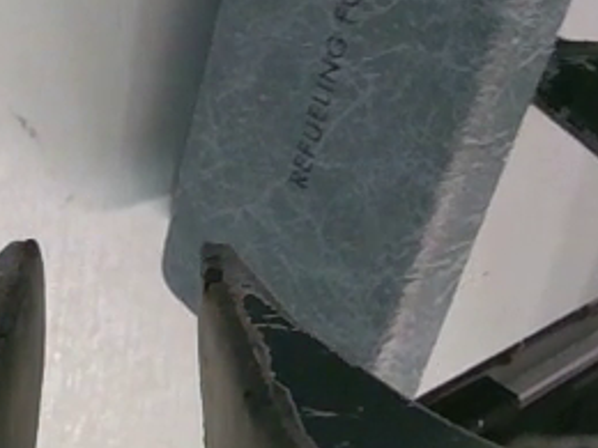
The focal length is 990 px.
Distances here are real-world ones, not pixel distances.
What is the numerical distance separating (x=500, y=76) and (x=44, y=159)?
0.102 m

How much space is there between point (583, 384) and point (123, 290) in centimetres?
35.2

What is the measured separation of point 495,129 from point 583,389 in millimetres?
399

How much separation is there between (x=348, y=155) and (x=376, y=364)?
0.041 meters

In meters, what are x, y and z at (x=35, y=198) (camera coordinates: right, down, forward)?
(-0.061, -0.006, 0.222)

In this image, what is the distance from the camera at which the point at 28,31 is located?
0.197m

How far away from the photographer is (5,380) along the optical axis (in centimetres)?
9.5

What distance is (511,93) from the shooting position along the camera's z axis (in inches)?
6.98

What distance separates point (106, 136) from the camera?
0.229 metres

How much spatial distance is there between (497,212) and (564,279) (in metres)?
0.102

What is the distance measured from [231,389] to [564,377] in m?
0.459

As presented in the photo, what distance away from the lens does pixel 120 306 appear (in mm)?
263

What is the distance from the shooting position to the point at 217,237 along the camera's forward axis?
0.220 m

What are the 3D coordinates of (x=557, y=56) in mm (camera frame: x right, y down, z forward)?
(60, -41, 247)

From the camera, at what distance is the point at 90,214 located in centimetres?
23.8

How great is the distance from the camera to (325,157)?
195mm

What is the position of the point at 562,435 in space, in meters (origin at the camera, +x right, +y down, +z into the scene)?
(0.132, 0.108, 0.551)

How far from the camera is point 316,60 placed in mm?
192
